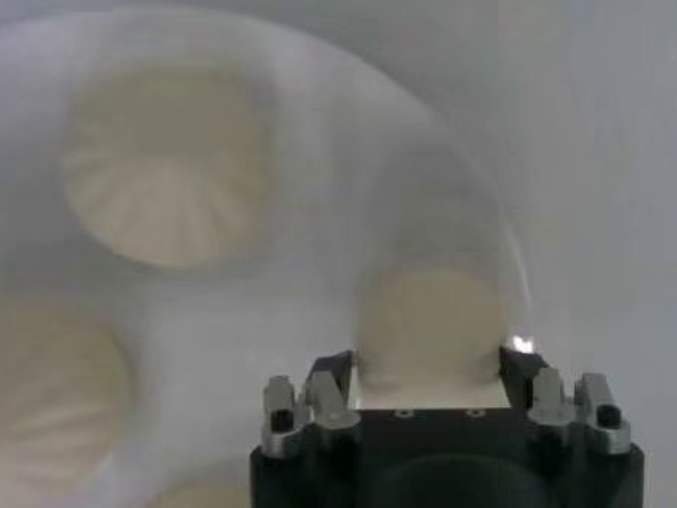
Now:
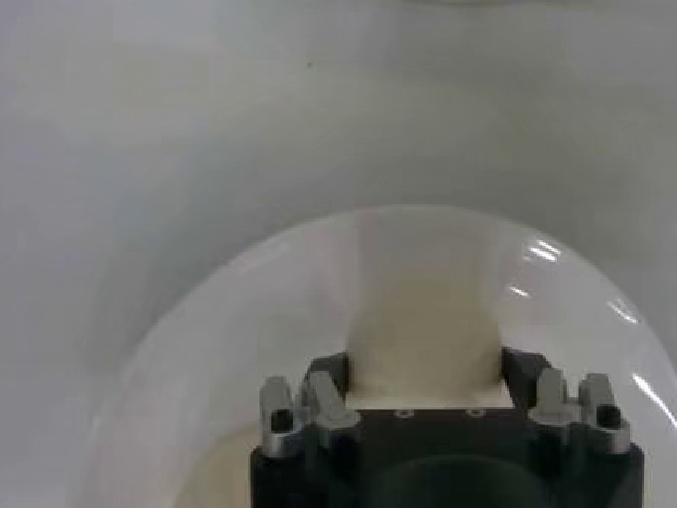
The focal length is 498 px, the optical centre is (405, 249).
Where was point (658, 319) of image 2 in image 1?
[478, 158]
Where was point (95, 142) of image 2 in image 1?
out of view
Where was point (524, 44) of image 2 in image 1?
out of view
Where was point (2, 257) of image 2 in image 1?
out of view
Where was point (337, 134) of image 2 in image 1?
out of view
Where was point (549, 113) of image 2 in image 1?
out of view
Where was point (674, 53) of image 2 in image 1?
out of view
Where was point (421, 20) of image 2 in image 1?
out of view
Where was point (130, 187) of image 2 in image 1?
out of view
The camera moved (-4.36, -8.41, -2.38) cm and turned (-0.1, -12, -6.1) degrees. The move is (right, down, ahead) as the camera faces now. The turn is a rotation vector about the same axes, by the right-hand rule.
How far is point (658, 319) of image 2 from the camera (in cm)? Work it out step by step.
In image 1: (478, 158)
Lens distortion: small
Corrected for the turn = (478, 158) rotated by (0.1, 12, 6.1) degrees = (600, 166)
Parallax in y = 166 − 319 = -153 px
Pixels from centre = 166 − 249 = -83 px
Depth = (focal length × move down − pixels from centre × move ahead) / parallax = (498 × (-8.41) − (-83) × (-2.38)) / (-153) = (-4188.18 − 197.54) / (-153) = -4385.72 / (-153) = 28.7 cm
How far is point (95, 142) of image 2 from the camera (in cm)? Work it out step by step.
In image 1: out of view, so can't triangulate
Estimated depth ≈ 24.3 cm
